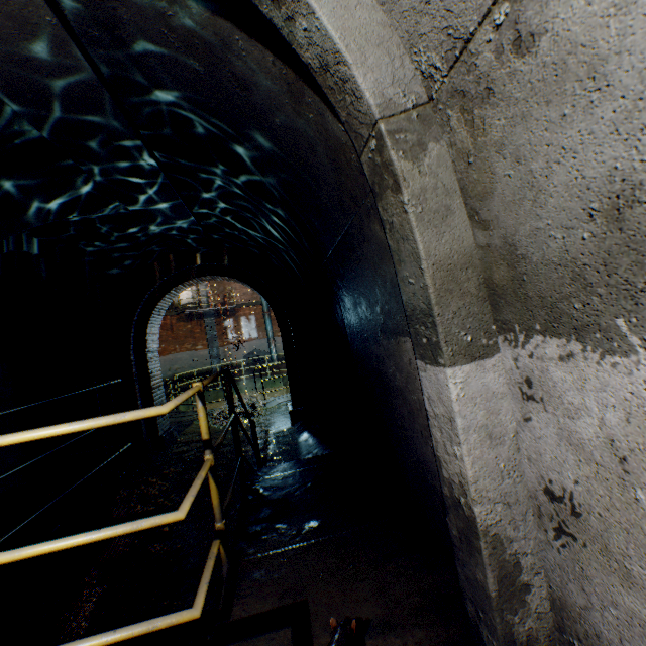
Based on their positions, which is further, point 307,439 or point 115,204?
point 307,439

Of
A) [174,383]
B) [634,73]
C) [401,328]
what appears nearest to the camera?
[634,73]

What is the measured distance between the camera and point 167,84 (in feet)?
8.87

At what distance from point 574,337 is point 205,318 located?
73.2ft

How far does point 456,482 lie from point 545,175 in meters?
1.11

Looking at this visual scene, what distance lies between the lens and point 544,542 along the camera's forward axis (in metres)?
1.16

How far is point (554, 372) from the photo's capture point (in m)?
0.98

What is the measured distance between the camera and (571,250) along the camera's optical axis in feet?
2.77

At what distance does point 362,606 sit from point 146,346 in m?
7.50

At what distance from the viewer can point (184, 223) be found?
5812 mm

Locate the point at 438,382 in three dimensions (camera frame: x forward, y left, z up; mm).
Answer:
(1260, -451, -230)

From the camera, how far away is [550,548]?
1.14 metres

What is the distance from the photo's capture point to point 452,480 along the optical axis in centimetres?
130

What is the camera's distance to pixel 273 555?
87.0 inches

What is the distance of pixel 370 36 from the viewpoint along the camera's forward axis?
118 cm

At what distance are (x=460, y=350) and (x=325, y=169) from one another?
5.86ft

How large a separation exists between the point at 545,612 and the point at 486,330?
106 cm

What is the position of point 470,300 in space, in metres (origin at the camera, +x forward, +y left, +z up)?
(1.20, -0.55, 0.08)

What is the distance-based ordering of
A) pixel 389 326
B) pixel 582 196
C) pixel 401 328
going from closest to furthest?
pixel 582 196 < pixel 401 328 < pixel 389 326

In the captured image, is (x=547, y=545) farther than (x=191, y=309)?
No

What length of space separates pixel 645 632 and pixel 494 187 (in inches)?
51.3

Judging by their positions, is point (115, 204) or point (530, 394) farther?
point (115, 204)

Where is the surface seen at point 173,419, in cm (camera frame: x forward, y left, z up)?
(1125, 522, -336)
